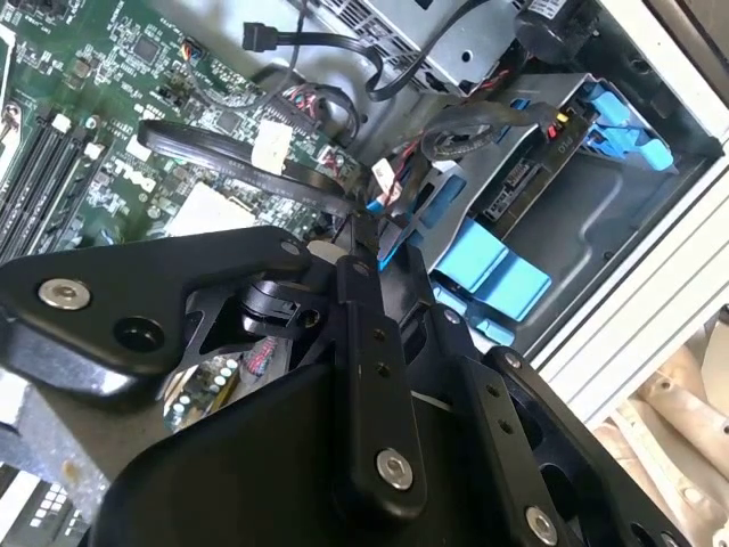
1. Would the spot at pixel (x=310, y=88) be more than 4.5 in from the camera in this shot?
yes
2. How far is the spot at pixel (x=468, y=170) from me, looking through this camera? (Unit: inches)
8.6 in
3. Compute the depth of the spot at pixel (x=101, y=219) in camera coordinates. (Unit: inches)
11.6 in
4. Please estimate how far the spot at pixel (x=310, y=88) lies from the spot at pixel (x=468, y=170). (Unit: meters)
0.122 m
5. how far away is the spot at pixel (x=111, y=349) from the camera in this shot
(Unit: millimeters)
63 mm
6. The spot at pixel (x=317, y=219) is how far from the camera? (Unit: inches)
12.6 in
